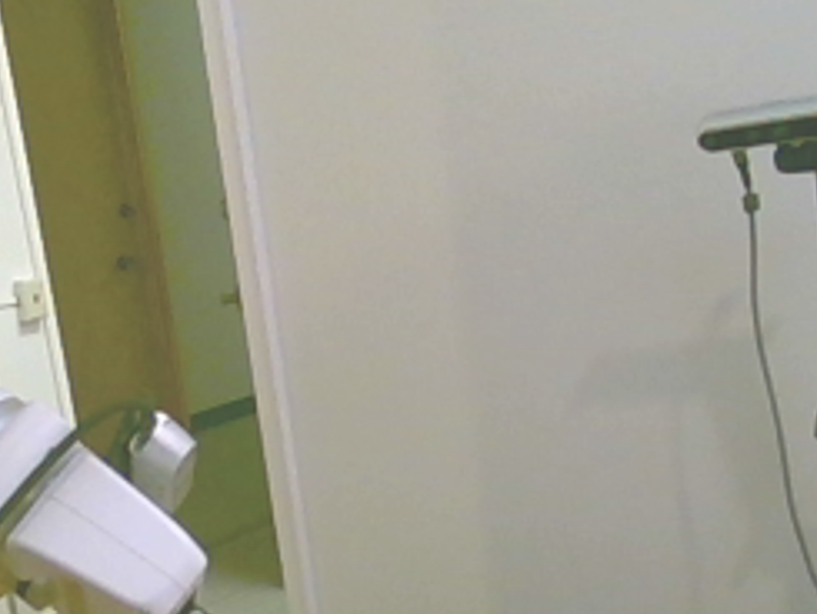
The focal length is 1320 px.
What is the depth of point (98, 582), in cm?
52.2
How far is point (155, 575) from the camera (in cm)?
52.4
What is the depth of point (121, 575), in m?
0.522
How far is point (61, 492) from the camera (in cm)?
53.3
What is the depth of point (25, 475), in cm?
53.9
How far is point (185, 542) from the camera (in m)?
0.531
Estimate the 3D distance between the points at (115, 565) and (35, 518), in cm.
3.9
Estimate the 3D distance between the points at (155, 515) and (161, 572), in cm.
2.4
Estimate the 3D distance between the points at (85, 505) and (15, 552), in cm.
4.0
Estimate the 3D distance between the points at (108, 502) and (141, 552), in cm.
2.5
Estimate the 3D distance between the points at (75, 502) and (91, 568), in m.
0.029
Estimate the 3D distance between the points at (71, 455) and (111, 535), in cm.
4.2
